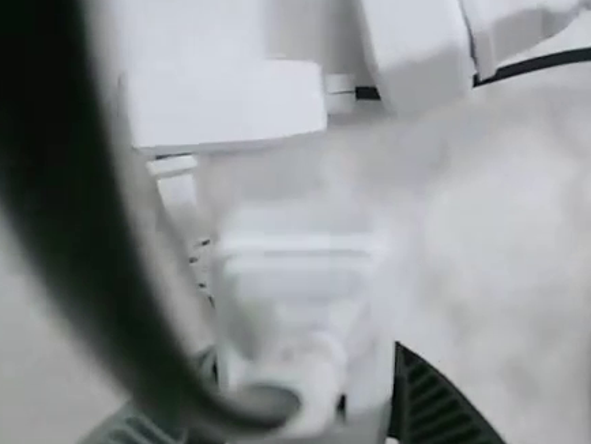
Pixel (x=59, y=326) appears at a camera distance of 171 millimeters.
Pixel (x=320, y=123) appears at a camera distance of 146 millimeters.
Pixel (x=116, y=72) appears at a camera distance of 154 millimeters.
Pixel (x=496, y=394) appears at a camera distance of 164 millimeters.
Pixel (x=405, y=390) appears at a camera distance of 112 millimeters.
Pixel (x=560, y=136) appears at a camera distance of 150 millimeters.
